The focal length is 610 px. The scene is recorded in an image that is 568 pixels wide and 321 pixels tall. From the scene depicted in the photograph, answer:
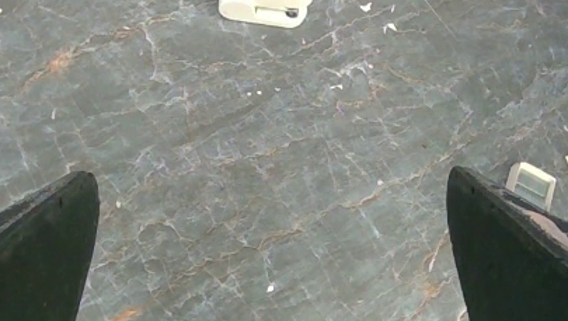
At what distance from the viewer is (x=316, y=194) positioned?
0.408 meters

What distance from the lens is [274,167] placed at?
407 millimetres

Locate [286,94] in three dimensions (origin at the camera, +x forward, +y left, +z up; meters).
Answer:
(0.426, -0.002, 0.047)

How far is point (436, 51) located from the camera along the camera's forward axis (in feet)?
1.540

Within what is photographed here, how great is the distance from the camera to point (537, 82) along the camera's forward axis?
1.587 ft

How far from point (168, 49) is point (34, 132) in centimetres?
10.4

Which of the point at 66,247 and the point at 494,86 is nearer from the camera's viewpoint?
the point at 66,247

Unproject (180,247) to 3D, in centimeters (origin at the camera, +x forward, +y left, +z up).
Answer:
(37.5, 6.3, -5.2)

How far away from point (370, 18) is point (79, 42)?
0.712 ft

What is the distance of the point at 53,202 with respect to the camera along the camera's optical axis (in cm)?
12.0

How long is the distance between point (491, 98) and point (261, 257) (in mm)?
220

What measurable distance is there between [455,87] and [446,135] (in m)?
0.042

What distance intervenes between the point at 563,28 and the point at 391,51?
0.166m

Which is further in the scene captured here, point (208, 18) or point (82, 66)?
point (208, 18)

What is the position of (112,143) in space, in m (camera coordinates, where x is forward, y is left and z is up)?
(0.385, 0.109, 0.011)

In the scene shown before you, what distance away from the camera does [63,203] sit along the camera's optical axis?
0.125 metres

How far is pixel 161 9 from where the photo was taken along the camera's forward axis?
424 mm

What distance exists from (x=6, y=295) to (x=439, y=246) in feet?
1.158

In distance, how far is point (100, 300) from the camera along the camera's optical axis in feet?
1.165

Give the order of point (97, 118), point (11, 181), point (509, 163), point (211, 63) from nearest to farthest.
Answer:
1. point (11, 181)
2. point (97, 118)
3. point (211, 63)
4. point (509, 163)

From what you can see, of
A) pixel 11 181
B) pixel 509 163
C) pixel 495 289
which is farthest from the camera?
pixel 509 163

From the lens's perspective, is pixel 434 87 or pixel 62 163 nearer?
pixel 62 163

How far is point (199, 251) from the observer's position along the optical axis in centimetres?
37.7
